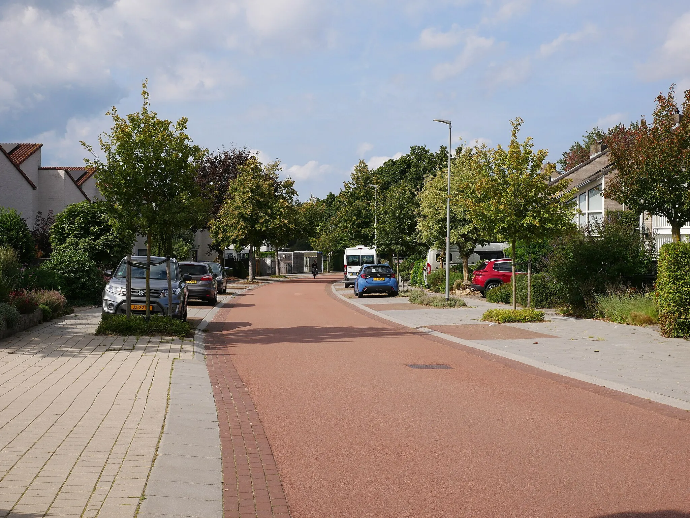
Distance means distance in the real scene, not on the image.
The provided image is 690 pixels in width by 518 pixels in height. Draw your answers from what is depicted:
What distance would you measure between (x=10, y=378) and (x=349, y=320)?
11.8 meters

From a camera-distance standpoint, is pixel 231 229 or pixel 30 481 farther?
pixel 231 229

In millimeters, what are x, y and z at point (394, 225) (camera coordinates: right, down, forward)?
(3319, -2277, 43219)

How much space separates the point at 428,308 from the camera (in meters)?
23.5

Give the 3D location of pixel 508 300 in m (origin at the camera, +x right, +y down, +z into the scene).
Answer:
(6.19, 1.58, 24.25)

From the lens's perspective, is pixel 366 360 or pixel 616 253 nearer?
pixel 366 360

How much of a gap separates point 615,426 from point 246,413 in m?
3.93

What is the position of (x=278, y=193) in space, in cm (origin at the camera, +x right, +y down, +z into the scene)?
(-599, -586, 5781)

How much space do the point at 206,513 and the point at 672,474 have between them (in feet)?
11.8

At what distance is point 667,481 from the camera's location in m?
4.91

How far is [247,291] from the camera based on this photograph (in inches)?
1479

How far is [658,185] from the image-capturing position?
1819cm

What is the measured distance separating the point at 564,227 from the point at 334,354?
9.06 meters

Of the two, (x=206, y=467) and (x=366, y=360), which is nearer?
(x=206, y=467)

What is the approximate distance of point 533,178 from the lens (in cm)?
1744

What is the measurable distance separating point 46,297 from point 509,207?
12214 millimetres

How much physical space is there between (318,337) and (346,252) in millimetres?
33850

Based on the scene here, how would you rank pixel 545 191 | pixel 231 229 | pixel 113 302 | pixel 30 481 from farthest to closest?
pixel 231 229
pixel 545 191
pixel 113 302
pixel 30 481

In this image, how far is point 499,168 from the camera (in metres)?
17.8

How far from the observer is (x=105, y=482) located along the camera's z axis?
445 cm

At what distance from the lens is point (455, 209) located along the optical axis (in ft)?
94.1

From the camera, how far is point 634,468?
5227 millimetres

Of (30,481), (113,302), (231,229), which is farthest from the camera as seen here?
(231,229)
